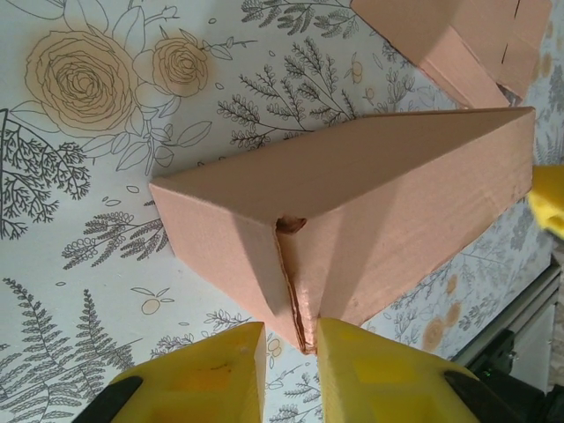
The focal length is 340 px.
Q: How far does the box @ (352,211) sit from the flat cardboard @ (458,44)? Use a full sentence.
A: The flat cardboard @ (458,44) and the box @ (352,211) sit about 25 cm from each other.
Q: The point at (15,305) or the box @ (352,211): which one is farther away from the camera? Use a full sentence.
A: In this photo, of the point at (15,305) and the box @ (352,211), the more distant one is the point at (15,305).
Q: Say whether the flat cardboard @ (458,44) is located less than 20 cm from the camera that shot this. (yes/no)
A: No.
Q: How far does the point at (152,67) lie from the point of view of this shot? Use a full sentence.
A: In camera coordinates, the point at (152,67) has a depth of 15 cm.
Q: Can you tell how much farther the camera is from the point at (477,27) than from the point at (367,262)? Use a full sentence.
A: Along the optical axis, the point at (477,27) is offset behind the point at (367,262) by 18 cm.
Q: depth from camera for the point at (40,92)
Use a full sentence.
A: In this image, the depth of the point at (40,92) is roughly 13 cm.
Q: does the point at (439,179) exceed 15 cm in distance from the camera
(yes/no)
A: No.
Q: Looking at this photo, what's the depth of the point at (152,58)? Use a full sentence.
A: The camera sees the point at (152,58) at a depth of 15 cm.
